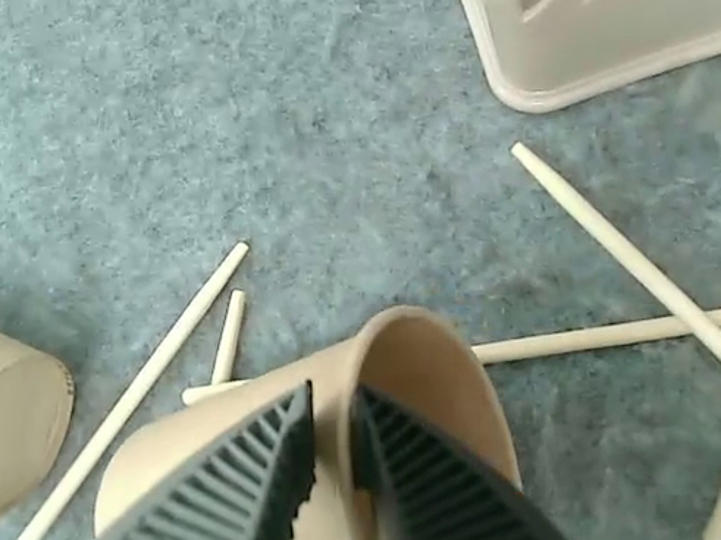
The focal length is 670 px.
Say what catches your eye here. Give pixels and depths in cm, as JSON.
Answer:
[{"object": "tipped paper cup", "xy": [422, 382], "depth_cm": 17.9}]

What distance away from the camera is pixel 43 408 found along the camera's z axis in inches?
9.82

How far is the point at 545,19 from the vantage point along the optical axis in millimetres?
208

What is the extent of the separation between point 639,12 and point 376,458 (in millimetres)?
174

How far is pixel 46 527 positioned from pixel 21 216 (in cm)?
12.8

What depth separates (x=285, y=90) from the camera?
0.886 ft

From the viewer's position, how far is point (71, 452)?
26.3 cm

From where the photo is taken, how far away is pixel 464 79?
0.827ft

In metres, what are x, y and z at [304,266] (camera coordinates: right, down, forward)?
(-0.021, -0.001, 0.253)

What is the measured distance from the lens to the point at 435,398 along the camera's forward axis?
17.9cm

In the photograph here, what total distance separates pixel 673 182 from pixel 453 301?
84 mm

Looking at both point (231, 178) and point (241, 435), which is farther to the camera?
point (231, 178)

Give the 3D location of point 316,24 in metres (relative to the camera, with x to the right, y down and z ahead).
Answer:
(-0.018, -0.100, 0.272)

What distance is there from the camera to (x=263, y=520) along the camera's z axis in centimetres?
9.2

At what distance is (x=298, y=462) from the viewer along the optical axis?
0.376 ft

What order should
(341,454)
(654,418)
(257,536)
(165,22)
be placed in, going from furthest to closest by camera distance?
(165,22), (654,418), (341,454), (257,536)

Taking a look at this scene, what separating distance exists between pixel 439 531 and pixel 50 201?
25.1 cm
